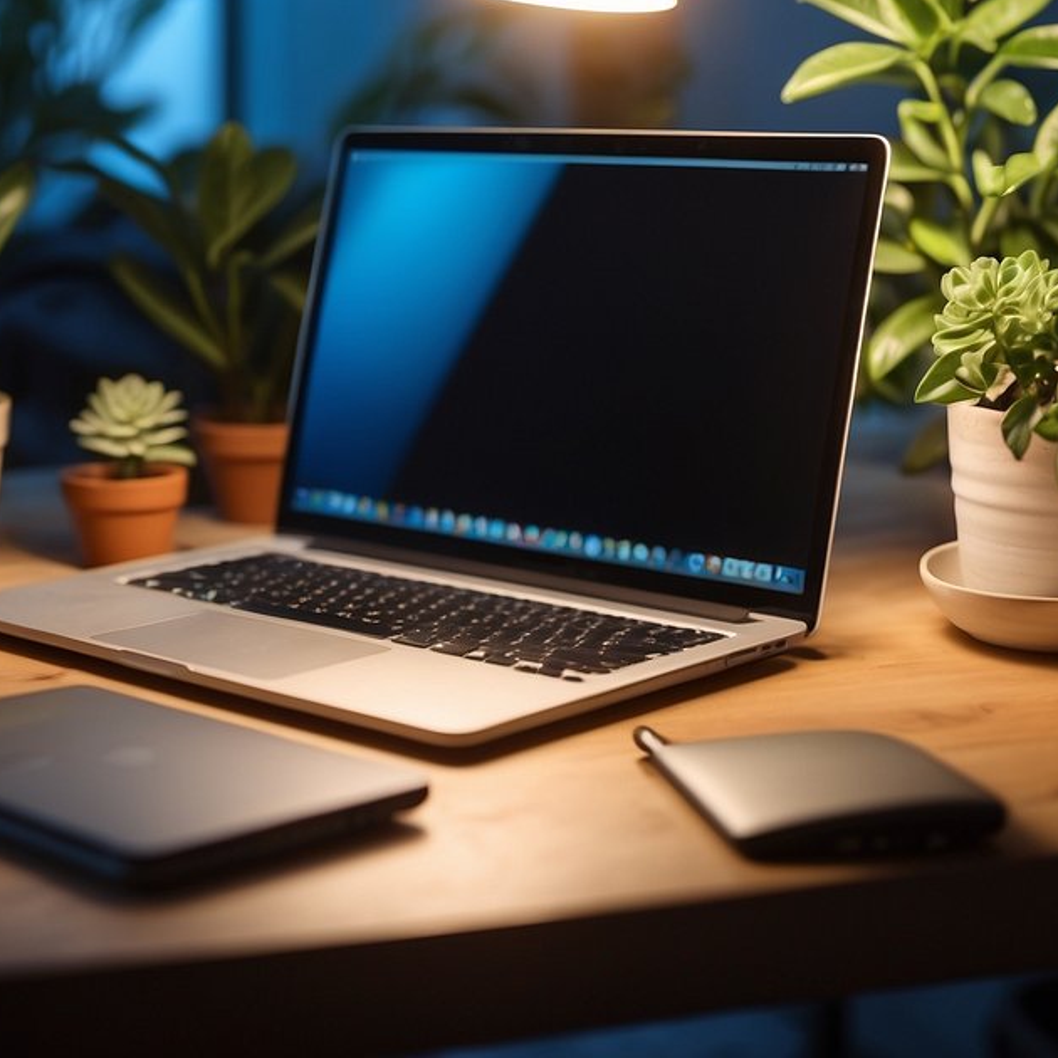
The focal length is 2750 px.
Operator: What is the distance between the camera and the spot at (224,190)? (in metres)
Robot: 1.50 m from the camera.
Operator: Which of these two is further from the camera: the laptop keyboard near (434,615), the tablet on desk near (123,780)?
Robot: That would be the laptop keyboard.
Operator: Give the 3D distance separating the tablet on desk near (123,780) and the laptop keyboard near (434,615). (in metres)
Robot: ~0.25 m
